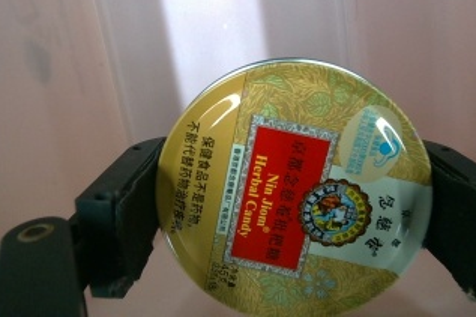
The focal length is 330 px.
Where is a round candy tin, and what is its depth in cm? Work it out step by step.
Pixel: (295, 173)
Endpoints: (156, 187), (430, 187)
Apparent size = 430 - 156 = 274 px
True size ~ 6.2 cm
Depth = focal length * true size / apparent size = 330 * 6.2 / 274 = 7.5 cm
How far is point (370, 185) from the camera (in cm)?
7.1
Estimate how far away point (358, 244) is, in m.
0.073
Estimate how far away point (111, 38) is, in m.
0.191
